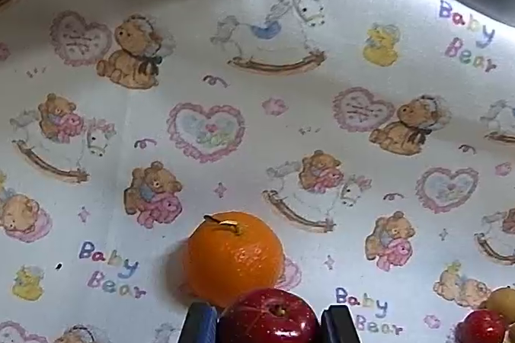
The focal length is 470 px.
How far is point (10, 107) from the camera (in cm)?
19.9
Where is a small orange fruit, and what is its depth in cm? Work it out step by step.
Pixel: (234, 253)
Edge pixels: (185, 274), (275, 234)
Apparent size = sqrt((275 - 185)**2 + (274 - 234)**2) = 98 px
Physical size ~ 4.4 cm
Distance from the camera = focal length * physical size / apparent size = 470 * 4.4 / 98 = 21.1 cm
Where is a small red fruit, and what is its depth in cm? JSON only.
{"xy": [267, 332], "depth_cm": 11.2}
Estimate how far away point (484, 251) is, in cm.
26.7
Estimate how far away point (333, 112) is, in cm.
21.1
